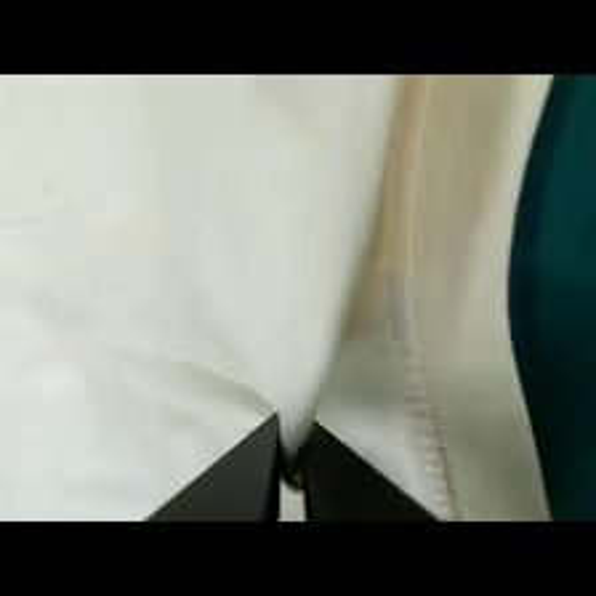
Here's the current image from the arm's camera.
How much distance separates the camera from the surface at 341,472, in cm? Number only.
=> 12.5
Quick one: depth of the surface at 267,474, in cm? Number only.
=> 12.9
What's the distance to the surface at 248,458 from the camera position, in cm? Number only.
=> 13.3
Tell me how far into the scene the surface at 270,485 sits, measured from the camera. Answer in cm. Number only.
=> 13.1
